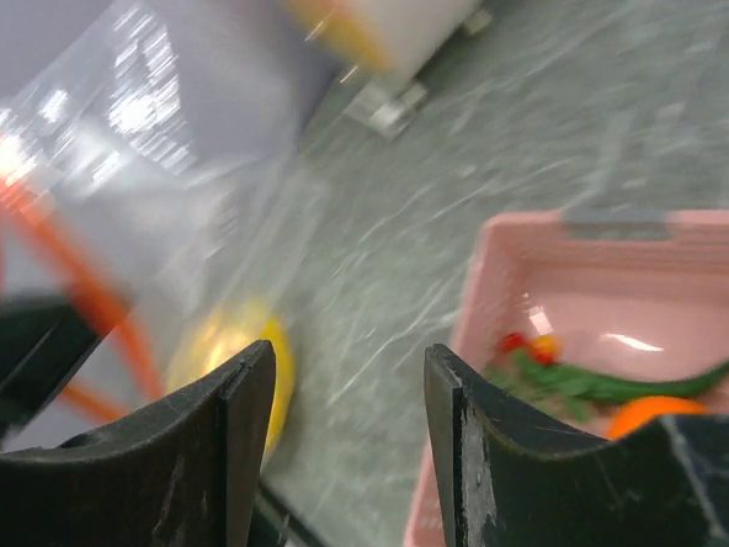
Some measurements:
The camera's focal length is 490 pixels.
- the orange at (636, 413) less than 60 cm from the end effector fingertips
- Yes
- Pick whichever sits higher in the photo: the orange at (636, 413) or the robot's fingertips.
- The robot's fingertips are higher in the photo.
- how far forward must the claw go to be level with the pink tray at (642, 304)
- Approx. 0.172 m.
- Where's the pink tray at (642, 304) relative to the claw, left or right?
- Right, I think.
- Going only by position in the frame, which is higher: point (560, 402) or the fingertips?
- In the frame, the fingertips appear higher than point (560, 402).
